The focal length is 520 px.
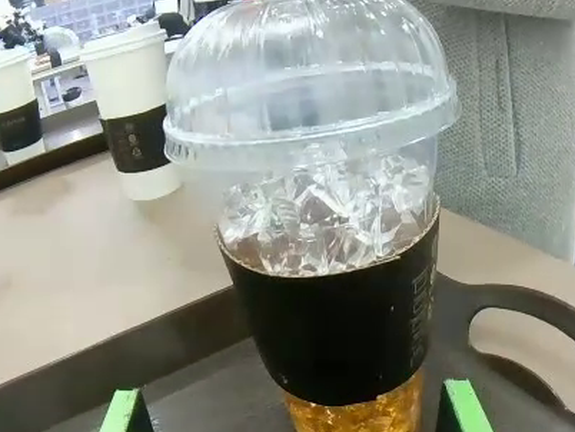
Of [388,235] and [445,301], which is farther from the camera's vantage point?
[445,301]

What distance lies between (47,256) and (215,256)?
0.171 m

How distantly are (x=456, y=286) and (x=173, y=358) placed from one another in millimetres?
161

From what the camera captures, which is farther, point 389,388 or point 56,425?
point 56,425

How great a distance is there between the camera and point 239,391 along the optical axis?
256 millimetres

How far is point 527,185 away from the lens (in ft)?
1.501

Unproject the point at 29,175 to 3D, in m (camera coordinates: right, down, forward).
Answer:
(-0.360, -0.058, 0.659)

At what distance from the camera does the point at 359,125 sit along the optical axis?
0.128 meters

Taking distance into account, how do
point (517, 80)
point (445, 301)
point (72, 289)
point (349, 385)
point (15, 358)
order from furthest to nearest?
point (517, 80), point (72, 289), point (15, 358), point (445, 301), point (349, 385)

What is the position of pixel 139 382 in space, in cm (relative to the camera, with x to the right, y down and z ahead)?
(-8.3, 9.0, 26.7)

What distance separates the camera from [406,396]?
190mm

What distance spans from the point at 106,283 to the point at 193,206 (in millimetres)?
130

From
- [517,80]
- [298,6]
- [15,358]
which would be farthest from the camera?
[517,80]

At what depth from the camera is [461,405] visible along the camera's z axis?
0.108 metres

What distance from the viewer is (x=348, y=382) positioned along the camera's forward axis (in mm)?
170

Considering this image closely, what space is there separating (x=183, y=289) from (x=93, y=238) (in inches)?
5.83

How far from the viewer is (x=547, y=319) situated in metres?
0.225

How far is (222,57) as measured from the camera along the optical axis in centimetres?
13.5

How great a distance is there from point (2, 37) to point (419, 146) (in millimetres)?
2595

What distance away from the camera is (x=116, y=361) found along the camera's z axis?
26.4 cm

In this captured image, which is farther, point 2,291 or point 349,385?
point 2,291

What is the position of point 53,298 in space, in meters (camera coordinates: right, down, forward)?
(-0.184, 0.062, 0.374)

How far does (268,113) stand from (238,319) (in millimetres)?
184
